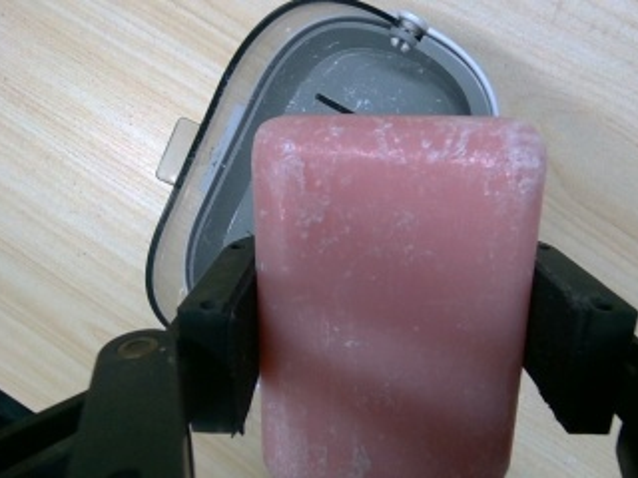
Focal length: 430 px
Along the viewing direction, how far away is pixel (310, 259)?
3.0 in.
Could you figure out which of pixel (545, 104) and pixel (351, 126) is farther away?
Pixel (545, 104).
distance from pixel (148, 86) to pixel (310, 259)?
6.2 in.
